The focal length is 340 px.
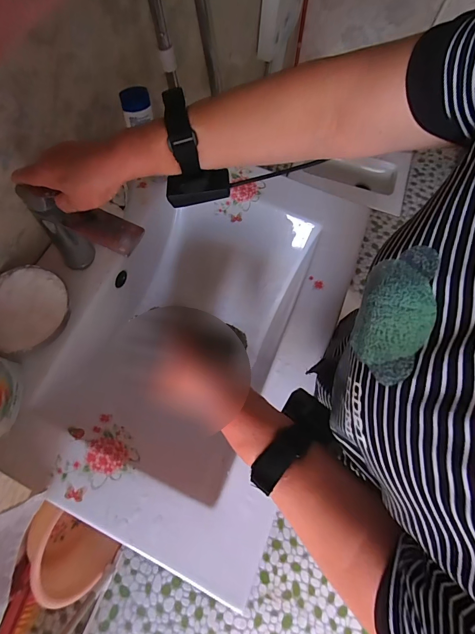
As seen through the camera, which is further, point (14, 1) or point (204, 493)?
point (204, 493)

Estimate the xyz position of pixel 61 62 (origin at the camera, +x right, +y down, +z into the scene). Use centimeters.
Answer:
(-23.0, -33.4, 39.6)

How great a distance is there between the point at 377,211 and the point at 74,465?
1.657m

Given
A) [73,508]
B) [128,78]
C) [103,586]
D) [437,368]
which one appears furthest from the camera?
[103,586]

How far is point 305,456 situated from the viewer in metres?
0.335

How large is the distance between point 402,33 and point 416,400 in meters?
2.533

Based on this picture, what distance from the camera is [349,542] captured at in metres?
0.293

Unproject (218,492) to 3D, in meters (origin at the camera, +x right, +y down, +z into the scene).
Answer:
(-0.026, 0.212, 0.458)

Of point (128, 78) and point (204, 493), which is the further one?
point (128, 78)

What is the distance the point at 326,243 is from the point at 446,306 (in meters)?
0.400

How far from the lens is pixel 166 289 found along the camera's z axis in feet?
2.180

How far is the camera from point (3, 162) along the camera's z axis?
38.4 centimetres

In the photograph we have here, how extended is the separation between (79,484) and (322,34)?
7.565 feet

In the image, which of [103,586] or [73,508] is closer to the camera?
[73,508]

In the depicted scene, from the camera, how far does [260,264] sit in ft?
2.158

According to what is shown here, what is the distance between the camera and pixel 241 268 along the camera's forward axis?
66.5cm

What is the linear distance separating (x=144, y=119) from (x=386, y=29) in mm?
2070

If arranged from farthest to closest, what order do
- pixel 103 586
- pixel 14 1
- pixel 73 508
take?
pixel 103 586, pixel 73 508, pixel 14 1

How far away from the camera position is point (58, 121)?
0.430 metres

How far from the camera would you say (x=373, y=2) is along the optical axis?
1630 millimetres

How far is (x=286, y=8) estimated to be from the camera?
42.66 inches

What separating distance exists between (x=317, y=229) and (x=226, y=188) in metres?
0.283

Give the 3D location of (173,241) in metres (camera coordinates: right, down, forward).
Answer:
(-0.124, -0.150, 0.644)
